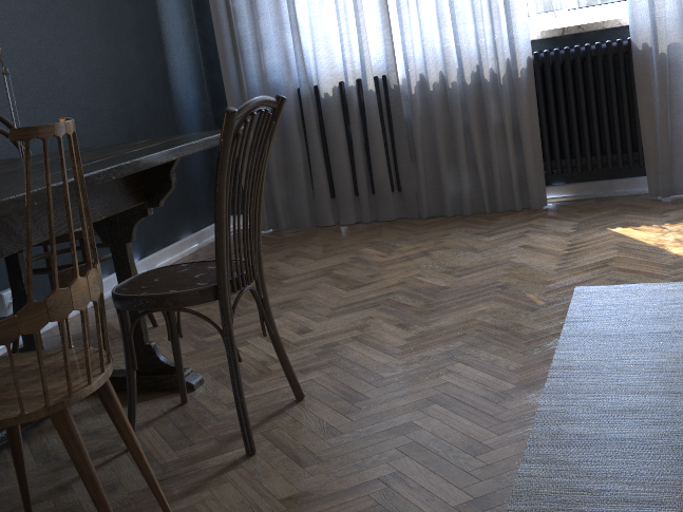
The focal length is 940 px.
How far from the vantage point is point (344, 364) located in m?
2.75

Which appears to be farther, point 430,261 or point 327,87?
point 327,87

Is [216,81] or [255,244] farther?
[216,81]

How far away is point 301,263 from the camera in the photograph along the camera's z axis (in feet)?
13.7

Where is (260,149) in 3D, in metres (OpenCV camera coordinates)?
(-0.20, -0.26, 2.26)

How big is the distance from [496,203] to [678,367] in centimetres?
232

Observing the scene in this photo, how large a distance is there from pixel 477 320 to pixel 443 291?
0.40 metres

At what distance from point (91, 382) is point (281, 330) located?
152cm

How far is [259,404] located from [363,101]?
8.43ft

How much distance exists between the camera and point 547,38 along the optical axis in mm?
4567

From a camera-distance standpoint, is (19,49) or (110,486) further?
(19,49)

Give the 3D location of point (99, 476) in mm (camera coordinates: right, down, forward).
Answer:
(-573, 523, 2199)

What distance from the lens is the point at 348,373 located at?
8.75ft

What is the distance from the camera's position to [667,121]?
14.1 feet

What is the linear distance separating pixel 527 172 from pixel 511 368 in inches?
85.8

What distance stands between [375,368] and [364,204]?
2273 mm

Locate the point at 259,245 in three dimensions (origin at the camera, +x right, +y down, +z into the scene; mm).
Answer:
(-209, -27, 2370)

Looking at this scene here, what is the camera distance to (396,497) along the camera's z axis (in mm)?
1905

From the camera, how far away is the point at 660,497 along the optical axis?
1.77m

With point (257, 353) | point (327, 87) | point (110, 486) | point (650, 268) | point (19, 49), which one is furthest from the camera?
point (327, 87)

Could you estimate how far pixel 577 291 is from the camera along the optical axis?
3122 millimetres

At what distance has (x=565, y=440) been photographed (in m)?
2.05

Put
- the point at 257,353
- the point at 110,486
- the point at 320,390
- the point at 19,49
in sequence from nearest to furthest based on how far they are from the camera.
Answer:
the point at 110,486 → the point at 320,390 → the point at 257,353 → the point at 19,49
